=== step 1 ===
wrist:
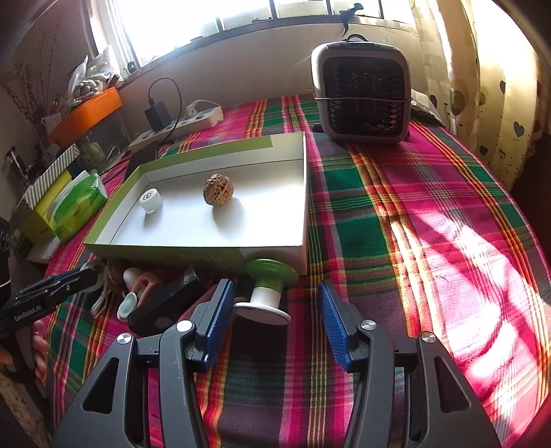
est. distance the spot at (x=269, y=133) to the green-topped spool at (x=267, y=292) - 26cm
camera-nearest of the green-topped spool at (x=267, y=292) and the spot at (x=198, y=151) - the green-topped spool at (x=267, y=292)
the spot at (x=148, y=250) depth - 14cm
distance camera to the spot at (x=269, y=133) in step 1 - 30cm
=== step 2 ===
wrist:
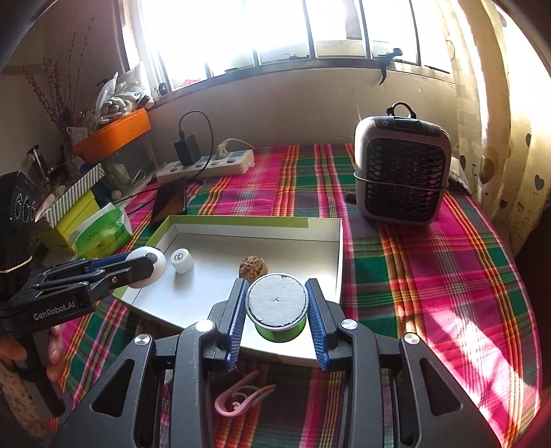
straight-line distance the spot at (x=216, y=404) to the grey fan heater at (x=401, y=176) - 28cm
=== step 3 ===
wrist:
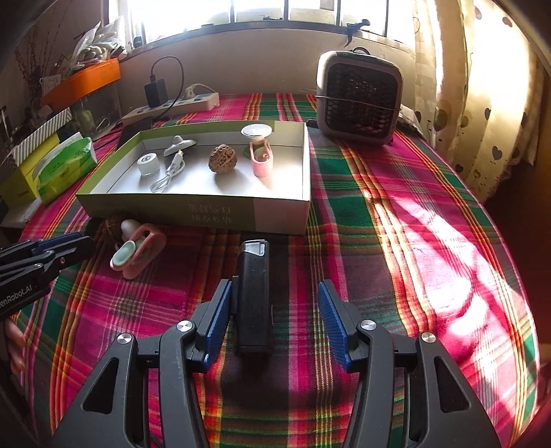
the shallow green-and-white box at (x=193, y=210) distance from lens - 15cm
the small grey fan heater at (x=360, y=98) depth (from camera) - 22cm
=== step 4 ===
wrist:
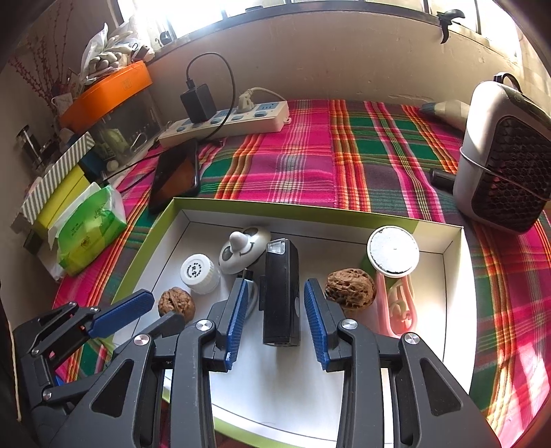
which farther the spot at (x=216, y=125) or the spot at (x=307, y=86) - the spot at (x=307, y=86)
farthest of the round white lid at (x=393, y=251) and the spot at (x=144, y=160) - the spot at (x=144, y=160)
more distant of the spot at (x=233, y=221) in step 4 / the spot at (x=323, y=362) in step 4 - the spot at (x=233, y=221) in step 4
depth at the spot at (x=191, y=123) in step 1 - 38cm
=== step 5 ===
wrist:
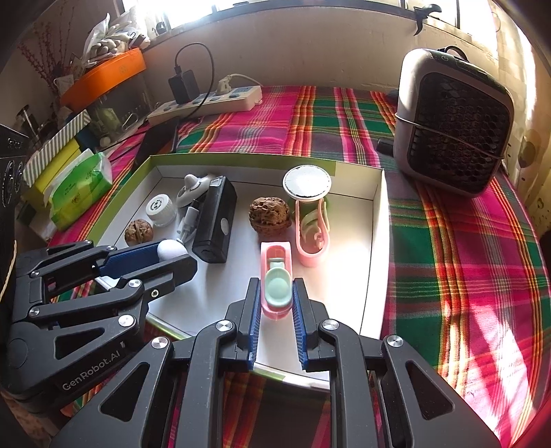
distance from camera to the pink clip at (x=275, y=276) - 11cm
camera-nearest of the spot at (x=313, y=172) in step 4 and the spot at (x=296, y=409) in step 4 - the spot at (x=296, y=409) in step 4
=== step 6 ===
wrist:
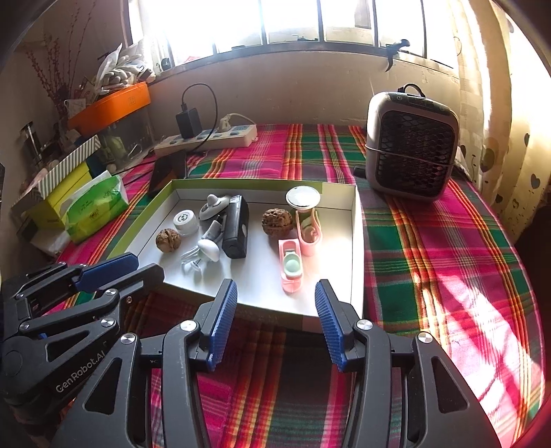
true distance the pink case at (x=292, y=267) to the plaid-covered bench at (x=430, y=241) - 16cm
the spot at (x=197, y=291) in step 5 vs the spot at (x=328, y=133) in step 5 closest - the spot at (x=197, y=291) in step 5
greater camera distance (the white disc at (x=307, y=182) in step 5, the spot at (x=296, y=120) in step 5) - the spot at (x=296, y=120) in step 5
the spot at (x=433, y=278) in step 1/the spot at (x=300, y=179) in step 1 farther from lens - the spot at (x=300, y=179) in step 1
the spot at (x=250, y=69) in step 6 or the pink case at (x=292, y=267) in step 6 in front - the pink case at (x=292, y=267) in step 6
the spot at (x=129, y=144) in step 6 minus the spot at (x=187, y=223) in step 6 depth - 24cm
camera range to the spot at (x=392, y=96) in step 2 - 38cm
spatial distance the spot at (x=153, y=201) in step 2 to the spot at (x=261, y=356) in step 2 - 41cm
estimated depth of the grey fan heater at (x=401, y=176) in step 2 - 20cm
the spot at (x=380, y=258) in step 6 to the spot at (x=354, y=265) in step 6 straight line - 4cm
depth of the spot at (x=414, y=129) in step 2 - 16cm
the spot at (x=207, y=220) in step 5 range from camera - 14cm
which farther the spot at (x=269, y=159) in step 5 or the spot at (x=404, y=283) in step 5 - the spot at (x=269, y=159) in step 5
